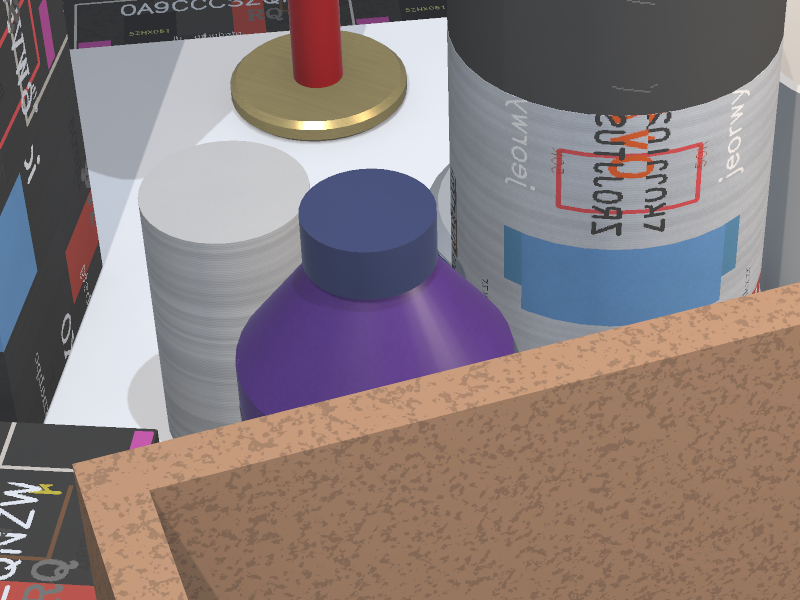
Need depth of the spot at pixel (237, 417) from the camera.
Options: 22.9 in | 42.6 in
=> 22.9 in
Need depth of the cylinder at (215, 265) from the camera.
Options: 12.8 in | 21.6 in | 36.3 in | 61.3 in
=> 21.6 in
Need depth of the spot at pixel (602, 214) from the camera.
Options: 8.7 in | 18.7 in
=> 18.7 in
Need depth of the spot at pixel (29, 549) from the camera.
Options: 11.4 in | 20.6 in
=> 20.6 in
